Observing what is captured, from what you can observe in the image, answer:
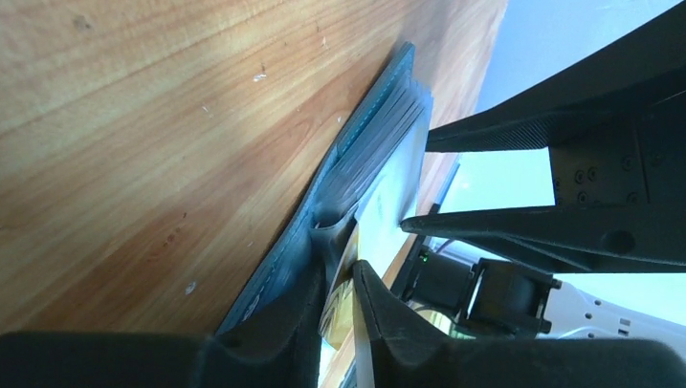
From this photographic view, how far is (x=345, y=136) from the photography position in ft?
0.431

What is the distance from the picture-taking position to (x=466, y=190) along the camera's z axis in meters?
0.767

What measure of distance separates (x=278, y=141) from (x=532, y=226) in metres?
0.103

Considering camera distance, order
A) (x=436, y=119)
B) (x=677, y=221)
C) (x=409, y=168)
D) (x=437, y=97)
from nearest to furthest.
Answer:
(x=677, y=221), (x=409, y=168), (x=437, y=97), (x=436, y=119)

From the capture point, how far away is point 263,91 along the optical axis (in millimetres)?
85

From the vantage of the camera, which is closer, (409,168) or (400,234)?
(409,168)

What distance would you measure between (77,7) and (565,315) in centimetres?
46.8

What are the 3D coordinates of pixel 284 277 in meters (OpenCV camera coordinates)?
(-0.016, 0.024, 0.116)

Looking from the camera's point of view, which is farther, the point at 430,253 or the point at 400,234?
the point at 430,253

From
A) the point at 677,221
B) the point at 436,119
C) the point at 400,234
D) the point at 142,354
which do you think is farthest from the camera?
the point at 436,119

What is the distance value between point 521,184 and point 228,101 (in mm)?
718

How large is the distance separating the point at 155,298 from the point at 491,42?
19.90 inches

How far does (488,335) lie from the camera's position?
16.36 inches

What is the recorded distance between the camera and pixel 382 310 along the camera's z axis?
9.1 centimetres

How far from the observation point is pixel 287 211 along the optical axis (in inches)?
4.59

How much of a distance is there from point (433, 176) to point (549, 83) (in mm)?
270

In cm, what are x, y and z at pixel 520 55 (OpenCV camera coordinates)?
(25.6, -19.9, 60.2)

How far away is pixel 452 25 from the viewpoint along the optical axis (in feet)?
0.802

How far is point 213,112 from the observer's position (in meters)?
0.073

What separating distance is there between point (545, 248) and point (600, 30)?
0.510 m

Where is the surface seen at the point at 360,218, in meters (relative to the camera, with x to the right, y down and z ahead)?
(0.006, 0.008, 0.135)

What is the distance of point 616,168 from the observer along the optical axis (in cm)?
16.7

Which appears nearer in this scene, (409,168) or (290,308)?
(290,308)
